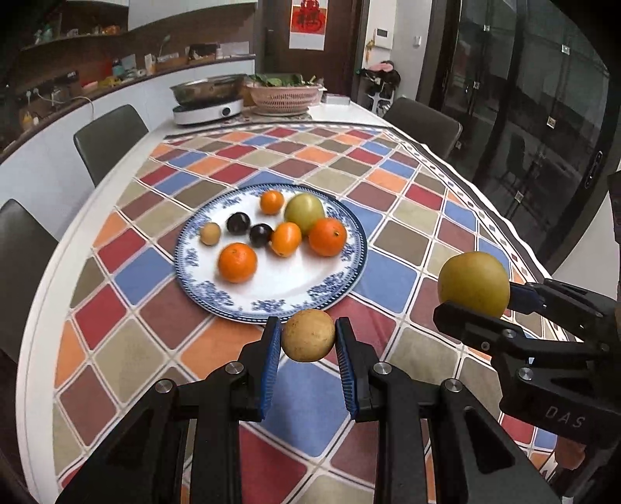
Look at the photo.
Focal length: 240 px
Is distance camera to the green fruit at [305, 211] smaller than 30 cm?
yes
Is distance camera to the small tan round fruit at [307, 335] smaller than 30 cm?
yes
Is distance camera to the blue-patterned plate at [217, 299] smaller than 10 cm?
no
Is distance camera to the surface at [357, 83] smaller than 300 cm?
yes
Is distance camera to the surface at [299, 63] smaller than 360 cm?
yes
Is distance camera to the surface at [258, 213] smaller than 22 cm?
no
